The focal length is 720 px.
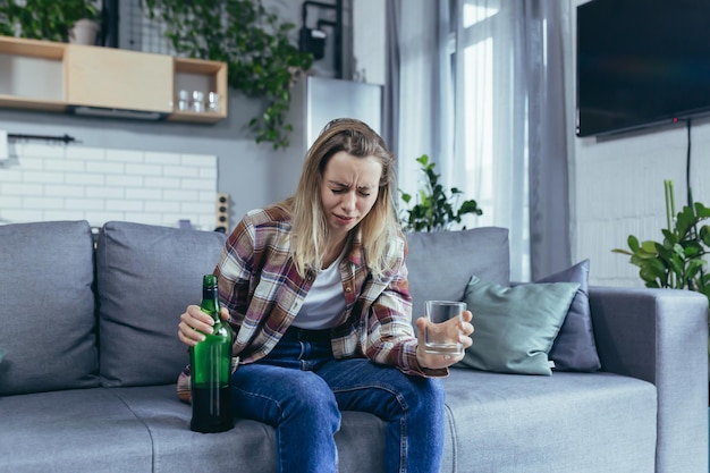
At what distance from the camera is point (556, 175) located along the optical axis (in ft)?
9.95

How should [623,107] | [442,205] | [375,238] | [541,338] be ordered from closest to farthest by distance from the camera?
[375,238], [541,338], [623,107], [442,205]

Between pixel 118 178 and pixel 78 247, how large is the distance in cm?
279

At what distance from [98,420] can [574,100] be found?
235 centimetres

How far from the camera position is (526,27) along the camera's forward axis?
318cm

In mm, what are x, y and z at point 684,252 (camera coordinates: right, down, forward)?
(1019, 49, 2227)

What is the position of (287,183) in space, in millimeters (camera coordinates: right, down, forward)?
(-449, -355, 4789)

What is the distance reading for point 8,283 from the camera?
1766 mm

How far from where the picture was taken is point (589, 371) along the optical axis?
2.11m

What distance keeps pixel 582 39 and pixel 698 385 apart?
152 centimetres

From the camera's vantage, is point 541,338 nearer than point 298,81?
Yes

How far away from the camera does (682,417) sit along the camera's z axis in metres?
2.01

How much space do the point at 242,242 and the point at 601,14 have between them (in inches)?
76.8

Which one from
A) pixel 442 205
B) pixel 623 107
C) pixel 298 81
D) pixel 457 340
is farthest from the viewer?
pixel 298 81

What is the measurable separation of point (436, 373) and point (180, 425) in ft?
1.77

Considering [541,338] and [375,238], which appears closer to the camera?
[375,238]

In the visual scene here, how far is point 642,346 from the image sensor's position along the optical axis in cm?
202

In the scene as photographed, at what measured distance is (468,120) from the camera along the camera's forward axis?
12.0ft

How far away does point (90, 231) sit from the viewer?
192 centimetres

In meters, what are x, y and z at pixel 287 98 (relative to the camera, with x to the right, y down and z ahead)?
(-0.44, -0.91, 4.73)

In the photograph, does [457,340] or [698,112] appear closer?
[457,340]

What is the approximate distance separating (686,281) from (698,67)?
74 cm

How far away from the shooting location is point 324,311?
68.7 inches
